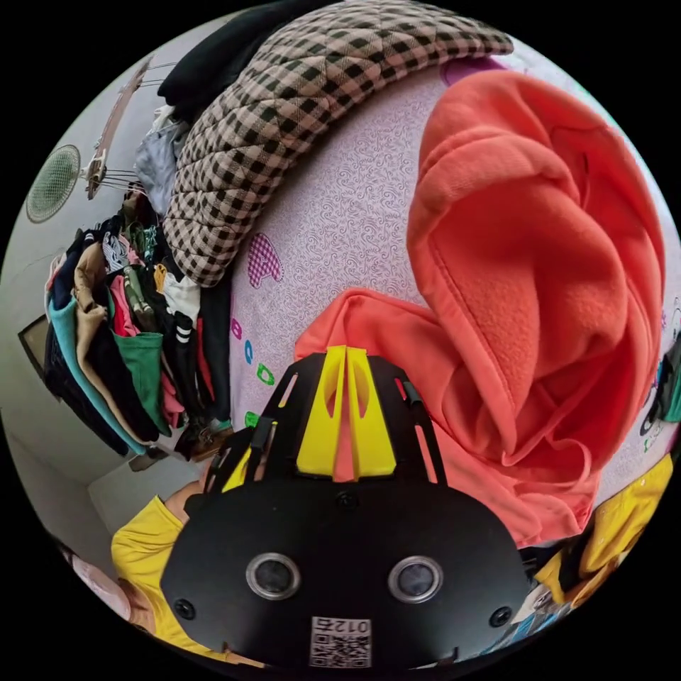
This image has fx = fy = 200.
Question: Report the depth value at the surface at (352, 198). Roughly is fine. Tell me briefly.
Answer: The depth of the surface at (352, 198) is 15 cm.

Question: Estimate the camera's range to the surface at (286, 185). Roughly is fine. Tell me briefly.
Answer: From the viewpoint of this photo, the surface at (286, 185) is 18 cm away.

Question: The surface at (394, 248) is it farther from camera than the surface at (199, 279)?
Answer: no

